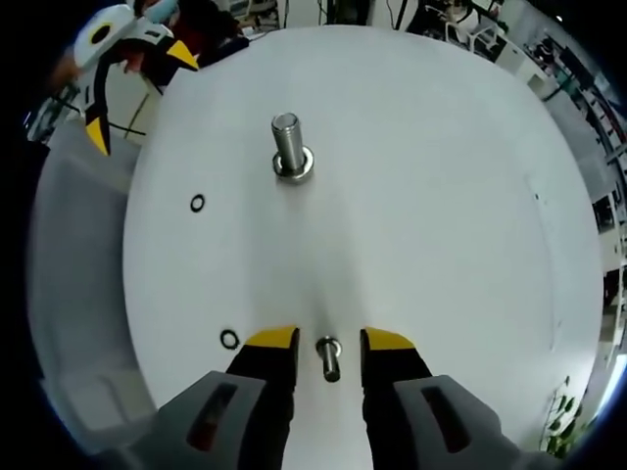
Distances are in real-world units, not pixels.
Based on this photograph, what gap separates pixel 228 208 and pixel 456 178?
23.6 cm

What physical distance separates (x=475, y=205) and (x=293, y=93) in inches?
9.90

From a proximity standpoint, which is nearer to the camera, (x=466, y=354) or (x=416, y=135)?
(x=466, y=354)

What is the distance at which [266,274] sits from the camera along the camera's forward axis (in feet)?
0.541

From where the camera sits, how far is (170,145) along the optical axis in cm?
19.8

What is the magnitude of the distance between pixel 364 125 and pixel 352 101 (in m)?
0.045

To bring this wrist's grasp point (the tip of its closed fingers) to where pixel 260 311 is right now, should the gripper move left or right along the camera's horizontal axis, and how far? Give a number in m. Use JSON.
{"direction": "left", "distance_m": 0.054}

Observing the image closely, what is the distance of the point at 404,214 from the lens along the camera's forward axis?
17.7 centimetres

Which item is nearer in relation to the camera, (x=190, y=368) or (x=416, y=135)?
(x=190, y=368)

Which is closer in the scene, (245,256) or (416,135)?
(245,256)

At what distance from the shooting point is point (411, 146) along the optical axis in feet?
0.637

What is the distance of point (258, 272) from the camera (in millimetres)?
165

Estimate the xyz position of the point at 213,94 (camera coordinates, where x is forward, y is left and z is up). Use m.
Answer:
(0.217, 0.157, 0.212)

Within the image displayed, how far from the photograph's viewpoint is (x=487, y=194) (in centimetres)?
18.4

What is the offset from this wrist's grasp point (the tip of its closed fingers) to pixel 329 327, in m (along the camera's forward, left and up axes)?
(0.030, -0.003, -0.007)

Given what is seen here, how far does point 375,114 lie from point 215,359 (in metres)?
0.304

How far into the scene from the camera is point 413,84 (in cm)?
22.3

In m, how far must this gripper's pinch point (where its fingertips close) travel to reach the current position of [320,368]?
0.049

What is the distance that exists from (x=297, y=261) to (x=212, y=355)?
0.119 metres

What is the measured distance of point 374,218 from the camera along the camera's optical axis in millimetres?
176

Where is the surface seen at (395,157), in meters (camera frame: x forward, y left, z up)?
(0.190, -0.075, 0.085)

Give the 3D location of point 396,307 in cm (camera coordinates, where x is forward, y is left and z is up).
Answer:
(15.9, -6.2, -5.6)

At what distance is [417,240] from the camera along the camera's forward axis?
0.563ft

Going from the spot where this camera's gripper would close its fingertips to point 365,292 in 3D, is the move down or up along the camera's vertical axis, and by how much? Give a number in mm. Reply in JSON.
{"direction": "up", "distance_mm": 20}

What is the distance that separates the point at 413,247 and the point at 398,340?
105 millimetres
